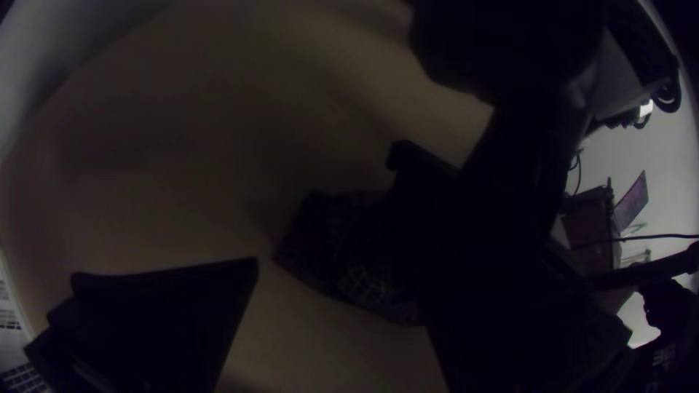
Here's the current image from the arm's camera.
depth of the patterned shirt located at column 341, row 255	0.194 m.
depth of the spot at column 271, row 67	0.281 m.
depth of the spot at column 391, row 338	0.238 m.
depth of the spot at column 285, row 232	0.237 m.
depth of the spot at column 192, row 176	0.224 m.
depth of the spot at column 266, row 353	0.202 m.
